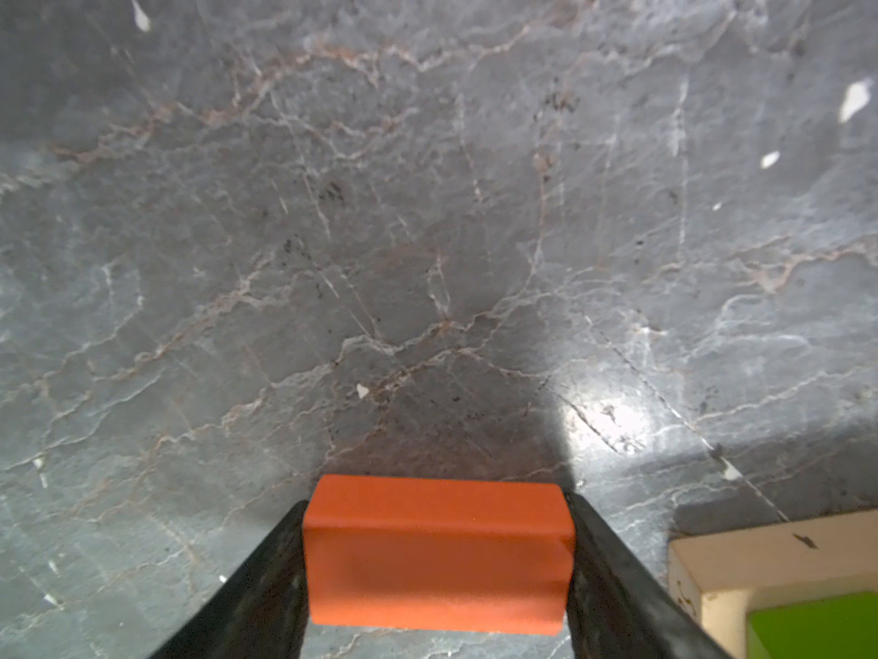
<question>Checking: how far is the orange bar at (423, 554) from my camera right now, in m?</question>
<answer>0.081 m.</answer>
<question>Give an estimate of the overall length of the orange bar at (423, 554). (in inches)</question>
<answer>2.3 in.</answer>
